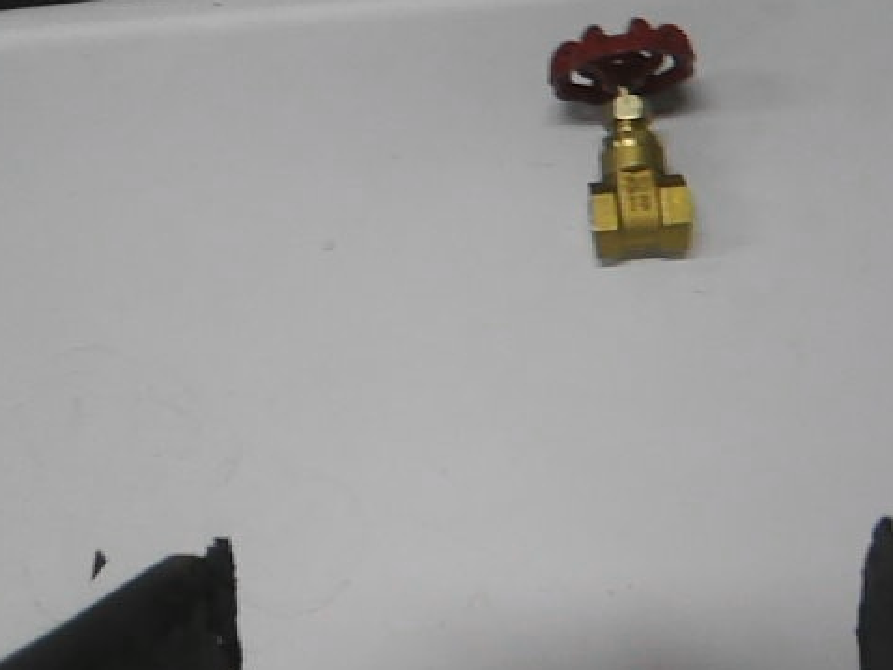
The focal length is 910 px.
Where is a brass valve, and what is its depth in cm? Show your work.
Location: (643, 213)
Opposite edges: (641, 99), (641, 254)
Size in pixels = 254 - 99 = 155 px
Actual size ≈ 5.4 cm
Distance from the camera = focal length * actual size / size in pixels = 910 * 5.4 / 155 = 31.7 cm
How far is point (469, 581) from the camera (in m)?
0.306
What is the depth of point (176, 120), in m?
0.363
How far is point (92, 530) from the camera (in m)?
0.317
